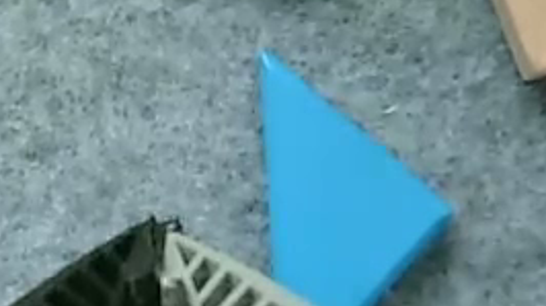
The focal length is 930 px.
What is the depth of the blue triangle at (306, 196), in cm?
12.9
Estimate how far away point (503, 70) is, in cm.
13.3
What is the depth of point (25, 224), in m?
0.143
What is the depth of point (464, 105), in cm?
13.3
